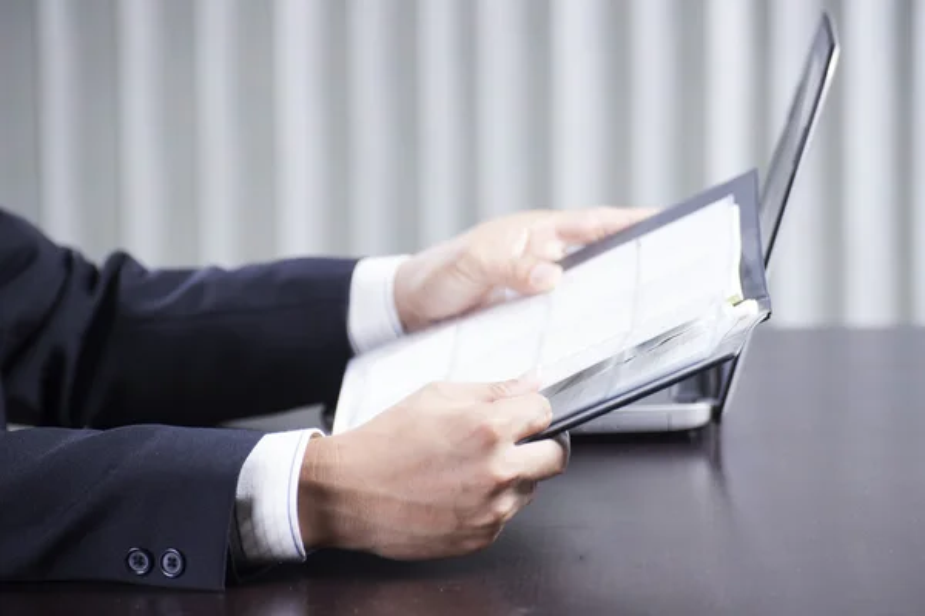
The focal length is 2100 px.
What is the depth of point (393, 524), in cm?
103.1
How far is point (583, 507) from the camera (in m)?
1.128
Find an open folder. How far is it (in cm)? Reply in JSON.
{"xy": [598, 319], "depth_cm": 123.7}
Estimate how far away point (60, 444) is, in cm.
108.1
